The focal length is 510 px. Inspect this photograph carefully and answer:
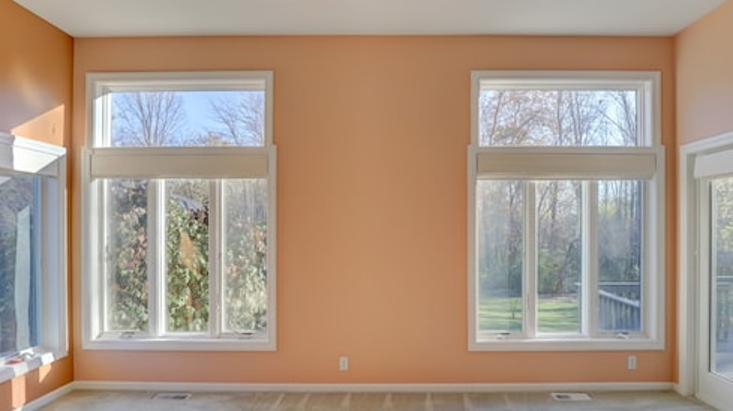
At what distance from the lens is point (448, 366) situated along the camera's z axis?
14.3ft

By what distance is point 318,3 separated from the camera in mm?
3870

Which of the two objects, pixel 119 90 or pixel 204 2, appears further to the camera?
pixel 119 90

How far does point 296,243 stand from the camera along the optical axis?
4417 mm

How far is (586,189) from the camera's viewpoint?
450 cm

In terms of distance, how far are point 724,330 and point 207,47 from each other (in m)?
4.86

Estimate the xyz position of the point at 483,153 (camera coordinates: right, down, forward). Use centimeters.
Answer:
(102, -45, 440)

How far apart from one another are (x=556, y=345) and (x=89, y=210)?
169 inches

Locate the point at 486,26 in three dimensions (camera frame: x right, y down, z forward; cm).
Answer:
(100, -149, 426)

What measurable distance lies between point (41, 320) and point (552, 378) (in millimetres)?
4398

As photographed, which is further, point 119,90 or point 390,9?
point 119,90

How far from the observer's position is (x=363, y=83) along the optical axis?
4462mm

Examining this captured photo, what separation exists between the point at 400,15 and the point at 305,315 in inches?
103

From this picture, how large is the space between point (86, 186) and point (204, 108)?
124 cm

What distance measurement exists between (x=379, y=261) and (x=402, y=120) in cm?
125

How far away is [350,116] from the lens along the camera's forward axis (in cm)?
445

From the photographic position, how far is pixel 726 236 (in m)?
3.86

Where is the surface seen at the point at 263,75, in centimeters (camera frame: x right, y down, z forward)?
(-91, -113, 450)

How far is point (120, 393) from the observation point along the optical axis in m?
4.33

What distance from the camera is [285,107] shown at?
4479 mm
